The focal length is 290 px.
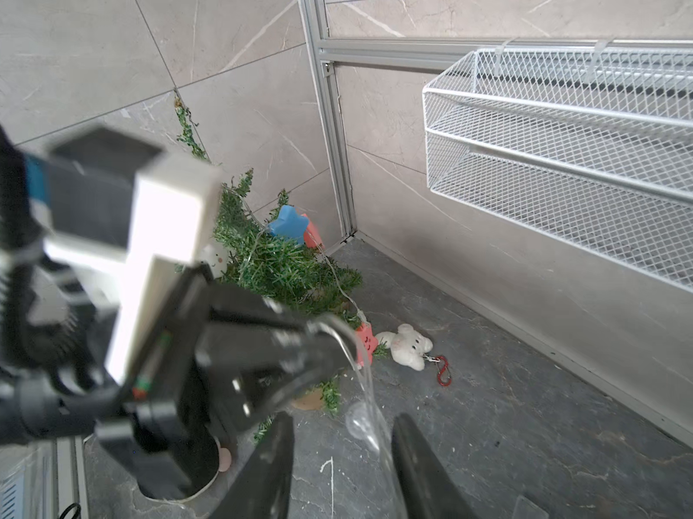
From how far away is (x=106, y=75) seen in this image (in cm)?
41.2

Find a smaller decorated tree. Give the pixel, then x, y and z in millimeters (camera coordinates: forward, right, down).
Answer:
(274,265), at (325, -81, 7)

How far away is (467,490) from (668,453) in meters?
0.28

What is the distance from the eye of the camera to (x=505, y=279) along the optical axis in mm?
529

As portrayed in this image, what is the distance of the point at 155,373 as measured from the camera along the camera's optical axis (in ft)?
0.41

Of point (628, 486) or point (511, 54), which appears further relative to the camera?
point (628, 486)

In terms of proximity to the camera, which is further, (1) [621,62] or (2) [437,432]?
(2) [437,432]

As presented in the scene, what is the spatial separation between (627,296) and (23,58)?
82.2cm

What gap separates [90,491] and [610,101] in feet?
2.83

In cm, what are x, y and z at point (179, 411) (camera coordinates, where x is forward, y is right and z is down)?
(11.6, -6.6, 5.7)

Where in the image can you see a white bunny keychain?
(409, 346)

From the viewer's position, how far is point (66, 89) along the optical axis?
393mm

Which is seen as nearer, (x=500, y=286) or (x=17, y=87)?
(x=17, y=87)

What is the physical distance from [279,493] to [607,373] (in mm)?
597

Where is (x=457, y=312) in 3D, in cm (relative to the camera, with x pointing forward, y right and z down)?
(59.3, 22.6, 10.1)

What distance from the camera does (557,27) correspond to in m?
0.31

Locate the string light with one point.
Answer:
(365,344)

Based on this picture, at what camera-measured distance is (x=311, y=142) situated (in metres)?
0.67

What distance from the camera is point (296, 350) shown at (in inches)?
5.87

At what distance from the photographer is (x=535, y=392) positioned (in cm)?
47.1
